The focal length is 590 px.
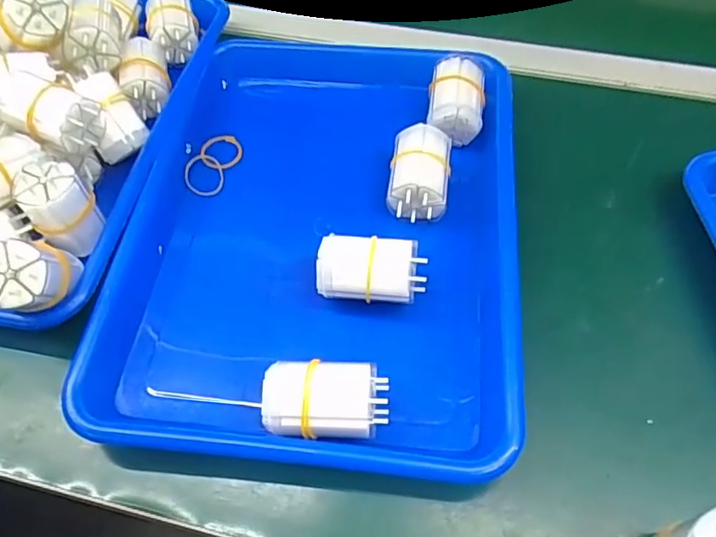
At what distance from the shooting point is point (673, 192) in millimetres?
416

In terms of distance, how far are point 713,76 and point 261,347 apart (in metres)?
0.432

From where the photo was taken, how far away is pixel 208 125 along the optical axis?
1.485 feet

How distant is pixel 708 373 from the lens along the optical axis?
1.136 ft

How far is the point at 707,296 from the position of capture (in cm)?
37.0

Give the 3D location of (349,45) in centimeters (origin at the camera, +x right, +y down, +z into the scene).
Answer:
(-0.8, -19.6, 51.4)

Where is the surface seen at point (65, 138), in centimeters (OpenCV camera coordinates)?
(-18.7, -8.3, 37.5)

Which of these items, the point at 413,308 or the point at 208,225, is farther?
the point at 208,225

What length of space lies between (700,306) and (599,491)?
0.141 m

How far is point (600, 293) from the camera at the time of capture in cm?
37.9

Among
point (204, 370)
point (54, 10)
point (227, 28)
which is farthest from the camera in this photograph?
point (227, 28)

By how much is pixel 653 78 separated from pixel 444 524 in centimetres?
39.9

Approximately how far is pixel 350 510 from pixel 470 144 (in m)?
0.268

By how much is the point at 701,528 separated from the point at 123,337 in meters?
0.313

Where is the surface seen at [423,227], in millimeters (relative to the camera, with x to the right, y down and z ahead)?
(44, -28, 398)

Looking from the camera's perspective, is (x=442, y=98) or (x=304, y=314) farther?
(x=442, y=98)

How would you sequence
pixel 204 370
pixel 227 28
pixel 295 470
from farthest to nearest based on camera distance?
pixel 227 28 → pixel 204 370 → pixel 295 470

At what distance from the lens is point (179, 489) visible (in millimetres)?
316

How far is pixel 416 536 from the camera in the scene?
1.002ft

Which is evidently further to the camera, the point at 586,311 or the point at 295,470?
the point at 586,311

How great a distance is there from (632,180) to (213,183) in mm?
305

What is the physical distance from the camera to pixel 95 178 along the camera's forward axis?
418mm

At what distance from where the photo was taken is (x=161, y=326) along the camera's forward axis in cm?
36.7
